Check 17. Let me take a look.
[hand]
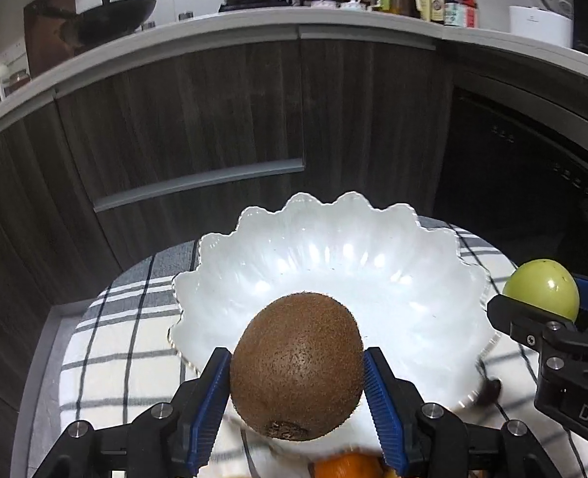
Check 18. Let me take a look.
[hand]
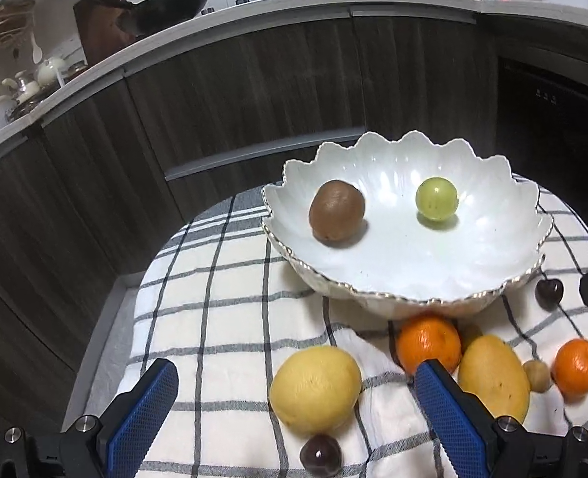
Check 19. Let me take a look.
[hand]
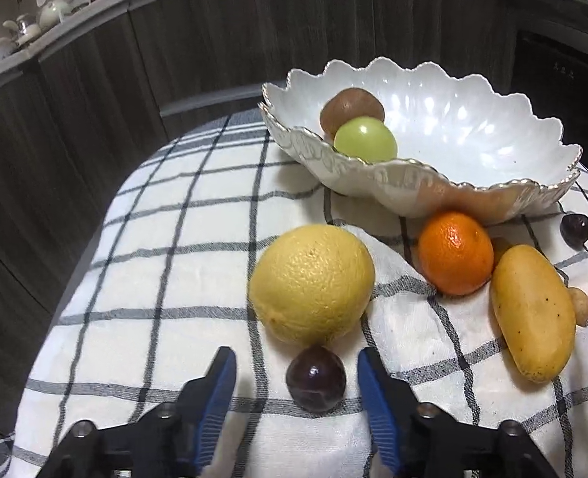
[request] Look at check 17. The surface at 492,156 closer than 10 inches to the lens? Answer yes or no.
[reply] no
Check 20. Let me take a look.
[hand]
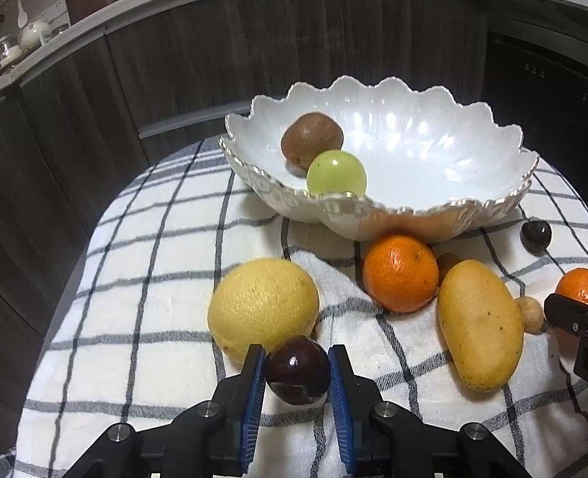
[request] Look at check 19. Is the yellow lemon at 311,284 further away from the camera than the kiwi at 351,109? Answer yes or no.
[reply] no
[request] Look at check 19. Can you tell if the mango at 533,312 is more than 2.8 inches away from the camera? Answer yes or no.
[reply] yes
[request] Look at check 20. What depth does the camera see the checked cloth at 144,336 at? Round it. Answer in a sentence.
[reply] The checked cloth at 144,336 appears at a camera distance of 7 inches.
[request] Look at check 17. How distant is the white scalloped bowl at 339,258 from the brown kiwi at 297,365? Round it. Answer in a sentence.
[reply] The real-world distance between the brown kiwi at 297,365 and the white scalloped bowl at 339,258 is approximately 10 inches.
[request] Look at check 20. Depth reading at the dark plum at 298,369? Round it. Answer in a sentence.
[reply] The depth of the dark plum at 298,369 is 4 inches.
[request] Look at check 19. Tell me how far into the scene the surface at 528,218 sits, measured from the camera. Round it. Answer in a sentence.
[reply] The photo places the surface at 528,218 at a depth of 8 inches.
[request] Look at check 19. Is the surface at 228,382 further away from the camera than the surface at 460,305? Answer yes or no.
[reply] no
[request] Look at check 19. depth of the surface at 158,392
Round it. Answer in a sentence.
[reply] The camera's distance to the surface at 158,392 comes out to 5 inches.
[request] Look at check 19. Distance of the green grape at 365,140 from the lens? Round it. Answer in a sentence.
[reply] In camera coordinates, the green grape at 365,140 has a depth of 8 inches.
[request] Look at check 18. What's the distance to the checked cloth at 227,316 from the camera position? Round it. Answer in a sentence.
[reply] As far as I can tell, the checked cloth at 227,316 is 11 inches from the camera.
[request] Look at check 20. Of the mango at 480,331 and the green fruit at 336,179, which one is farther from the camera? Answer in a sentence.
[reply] Of the green fruit at 336,179 and the mango at 480,331, the more remote from the camera is the green fruit.
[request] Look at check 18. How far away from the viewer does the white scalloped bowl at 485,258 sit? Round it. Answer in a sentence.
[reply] From the lens, the white scalloped bowl at 485,258 is about 10 inches away.
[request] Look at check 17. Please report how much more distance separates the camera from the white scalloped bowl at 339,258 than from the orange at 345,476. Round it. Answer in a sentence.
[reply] From the camera, the white scalloped bowl at 339,258 is more distant than the orange at 345,476 by 8 inches.
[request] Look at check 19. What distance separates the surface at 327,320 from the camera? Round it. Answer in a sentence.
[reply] In camera coordinates, the surface at 327,320 has a depth of 4 inches.
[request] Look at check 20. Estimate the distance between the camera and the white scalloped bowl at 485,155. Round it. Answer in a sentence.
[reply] The scene depth at the white scalloped bowl at 485,155 is 10 inches.
